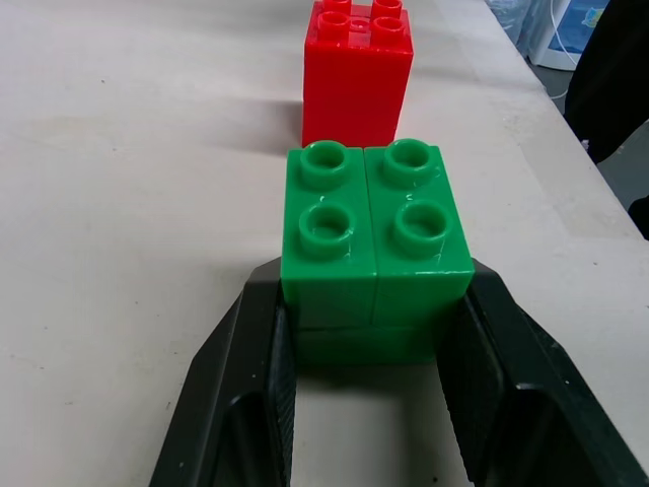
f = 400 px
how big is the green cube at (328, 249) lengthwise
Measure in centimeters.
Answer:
I'd say 3.9 centimetres.
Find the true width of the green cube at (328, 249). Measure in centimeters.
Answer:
roughly 1.6 centimetres
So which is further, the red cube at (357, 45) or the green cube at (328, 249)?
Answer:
I think the red cube.
